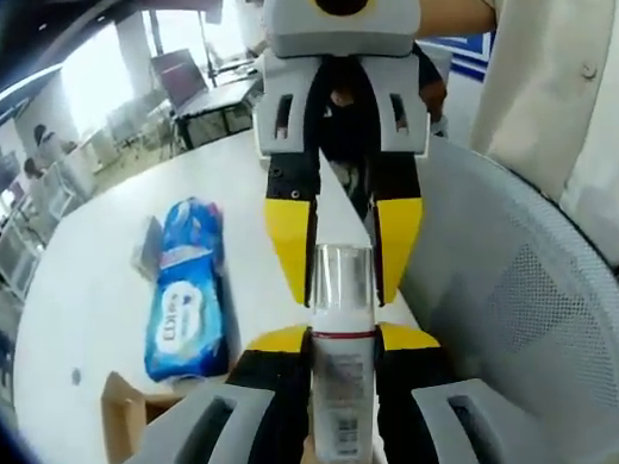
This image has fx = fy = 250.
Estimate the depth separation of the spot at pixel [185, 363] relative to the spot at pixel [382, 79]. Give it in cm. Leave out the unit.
11.6

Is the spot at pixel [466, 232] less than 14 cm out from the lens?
No.

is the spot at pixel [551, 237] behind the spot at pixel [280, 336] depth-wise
Yes.

